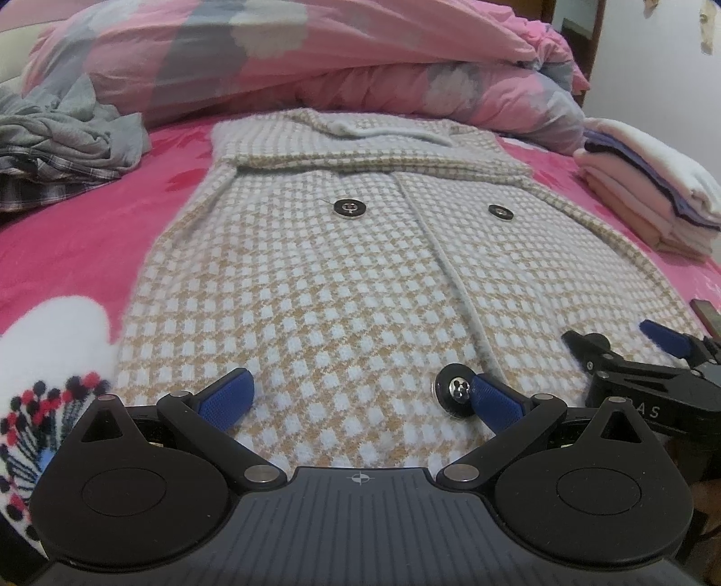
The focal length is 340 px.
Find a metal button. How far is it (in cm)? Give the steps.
Pixel: (351, 208)
Edges: (333, 206), (366, 209)
Size in the image = √((366 - 333)² + (209 - 206)²) = 33 px
Physical size ≈ 2.7 cm
Depth = focal length · physical size / size in the image = 340 · 2.7 / 33 = 27.8 cm
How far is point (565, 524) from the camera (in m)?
0.040
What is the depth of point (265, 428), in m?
0.123
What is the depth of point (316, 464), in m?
0.114
